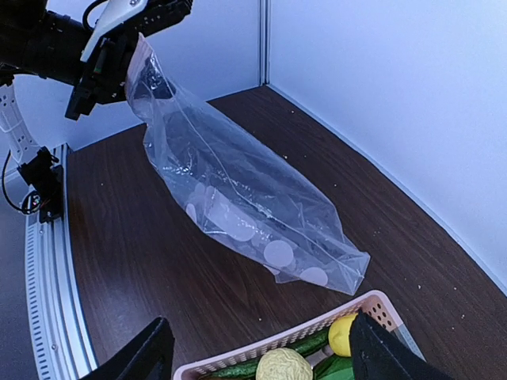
left/right + up/down from the gripper axis to the yellow lemon at 341,328
Right 108 mm, down 205 mm
If I'm the end effector, what's the offset to the green vegetable at 312,343 from my fingertips?
Right 74 mm, down 240 mm, forward 148 mm
How far to go forward till I'm level with the yellow lemon at 341,328?
147 mm
I'd like the distance from the camera to the basket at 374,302.
332 mm
Which direction and how far sideways to align the fingertips with the basket?
Right 163 mm
